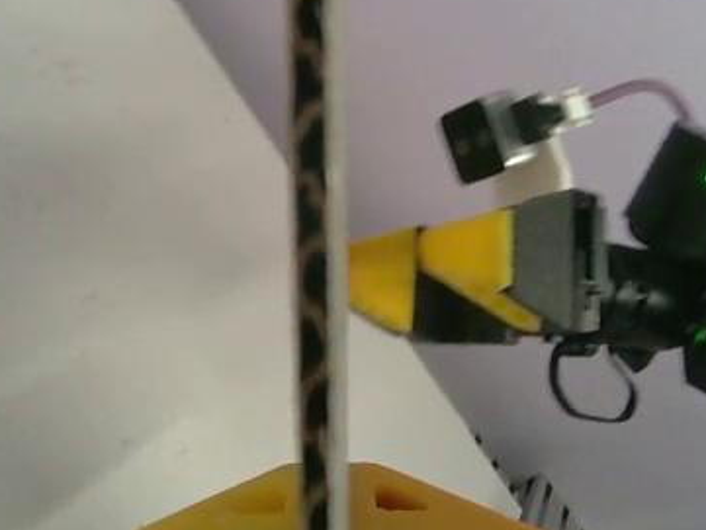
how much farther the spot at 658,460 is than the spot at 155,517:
36.4 centimeters
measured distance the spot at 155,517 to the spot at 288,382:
18.0 centimeters
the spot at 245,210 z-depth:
66.5 centimeters
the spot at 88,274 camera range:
47.5 centimeters
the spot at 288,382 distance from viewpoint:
58.0 centimeters
